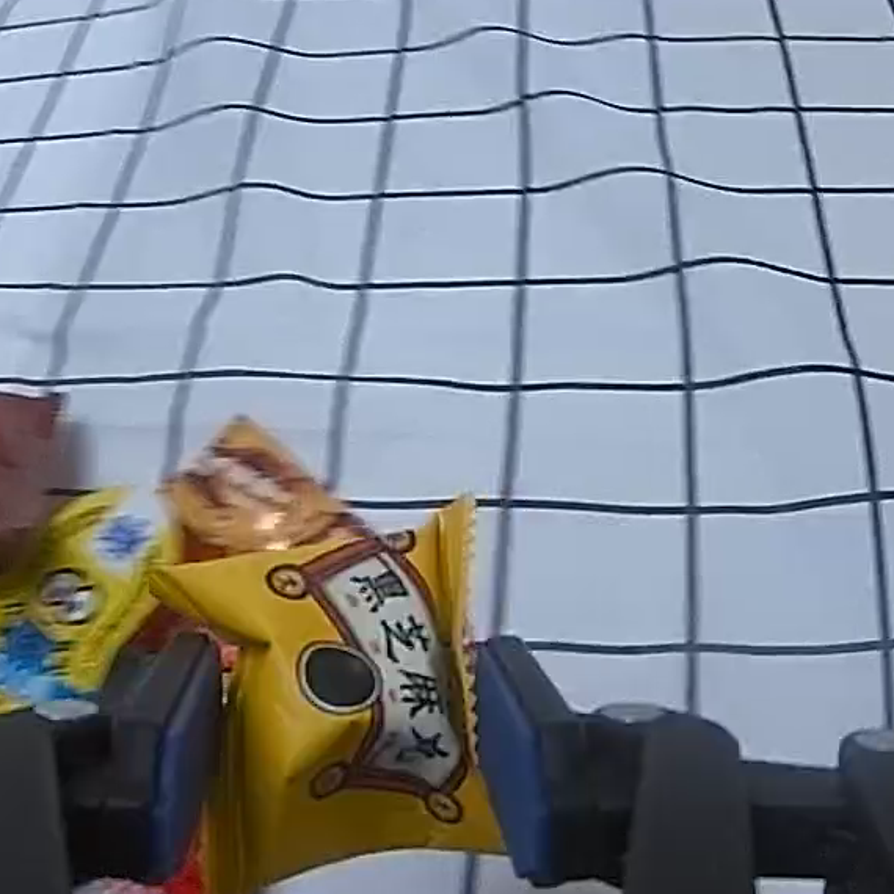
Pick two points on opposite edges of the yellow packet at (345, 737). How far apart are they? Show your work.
Actual span ≈ 3.8 cm
Edges: (312, 548), (365, 851)
Span in the image = √((365 - 312)² + (851 - 548)²) = 308 px
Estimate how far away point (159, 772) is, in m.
0.096
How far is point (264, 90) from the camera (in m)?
0.408
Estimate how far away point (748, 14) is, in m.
0.391
